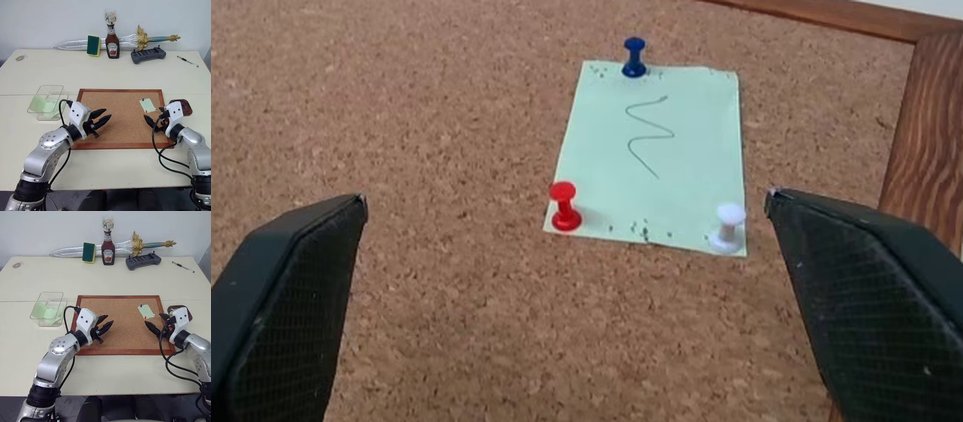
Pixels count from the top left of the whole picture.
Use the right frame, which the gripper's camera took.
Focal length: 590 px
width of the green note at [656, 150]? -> 51 mm
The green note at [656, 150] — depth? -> 171 mm, roughly.
